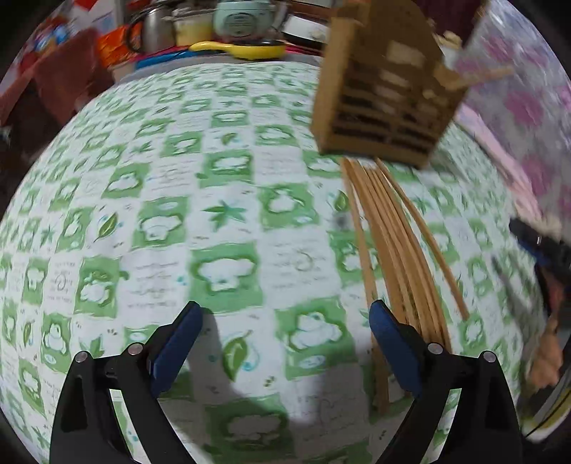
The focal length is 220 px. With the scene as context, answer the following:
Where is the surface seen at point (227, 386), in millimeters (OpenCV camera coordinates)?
(-31, 75, 95)

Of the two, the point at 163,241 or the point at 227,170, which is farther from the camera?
the point at 227,170

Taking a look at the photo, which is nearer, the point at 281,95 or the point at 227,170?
the point at 227,170

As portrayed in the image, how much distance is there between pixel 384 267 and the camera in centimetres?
14.5

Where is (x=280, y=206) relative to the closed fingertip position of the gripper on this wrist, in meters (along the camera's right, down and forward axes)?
(-0.004, -0.062, 0.029)

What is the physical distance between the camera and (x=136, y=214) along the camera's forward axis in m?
0.14

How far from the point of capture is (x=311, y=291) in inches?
5.14

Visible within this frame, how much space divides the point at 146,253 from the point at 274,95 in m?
0.27

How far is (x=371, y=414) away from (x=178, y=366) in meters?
0.11

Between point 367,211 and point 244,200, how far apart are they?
0.321 ft

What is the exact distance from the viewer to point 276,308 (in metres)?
0.12

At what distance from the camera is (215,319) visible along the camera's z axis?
11.3cm

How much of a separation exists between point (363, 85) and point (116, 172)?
0.24 m

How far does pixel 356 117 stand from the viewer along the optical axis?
17.0 centimetres

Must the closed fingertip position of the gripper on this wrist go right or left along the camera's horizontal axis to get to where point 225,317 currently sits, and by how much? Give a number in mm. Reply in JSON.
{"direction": "left", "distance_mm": 34}

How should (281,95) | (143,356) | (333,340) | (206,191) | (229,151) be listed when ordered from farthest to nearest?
1. (281,95)
2. (229,151)
3. (206,191)
4. (333,340)
5. (143,356)

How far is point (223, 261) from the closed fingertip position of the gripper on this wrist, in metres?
0.04

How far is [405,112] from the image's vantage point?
162 millimetres

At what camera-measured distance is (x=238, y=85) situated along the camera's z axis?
27.8 centimetres

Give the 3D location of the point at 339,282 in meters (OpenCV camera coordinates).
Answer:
(0.033, 0.025, 0.136)

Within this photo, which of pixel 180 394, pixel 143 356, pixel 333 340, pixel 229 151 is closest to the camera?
pixel 143 356

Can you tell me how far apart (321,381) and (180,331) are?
79mm

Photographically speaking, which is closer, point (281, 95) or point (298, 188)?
point (298, 188)

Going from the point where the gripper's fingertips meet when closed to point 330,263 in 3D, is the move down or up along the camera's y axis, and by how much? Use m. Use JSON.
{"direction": "up", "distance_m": 0.021}

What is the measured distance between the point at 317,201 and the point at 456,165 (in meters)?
0.28

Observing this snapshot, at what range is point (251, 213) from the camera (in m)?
0.15

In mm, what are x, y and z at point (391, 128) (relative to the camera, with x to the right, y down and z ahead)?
(104, -114, 179)
